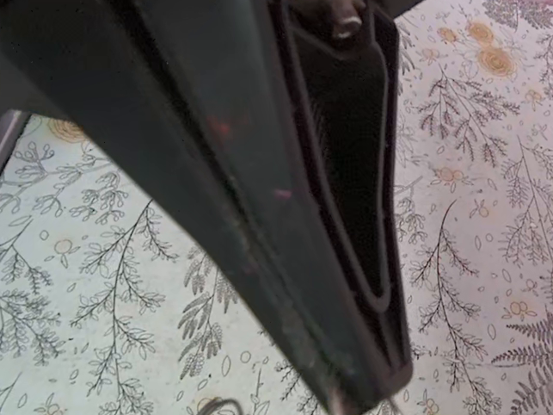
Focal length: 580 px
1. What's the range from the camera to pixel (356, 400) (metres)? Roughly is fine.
about 0.10 m
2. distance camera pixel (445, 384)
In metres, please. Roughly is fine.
about 0.36 m
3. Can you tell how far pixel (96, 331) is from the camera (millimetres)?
about 383 mm
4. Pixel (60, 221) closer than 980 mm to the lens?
yes
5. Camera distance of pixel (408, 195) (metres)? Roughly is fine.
about 0.44 m
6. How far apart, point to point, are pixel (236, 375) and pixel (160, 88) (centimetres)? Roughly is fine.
about 29 cm
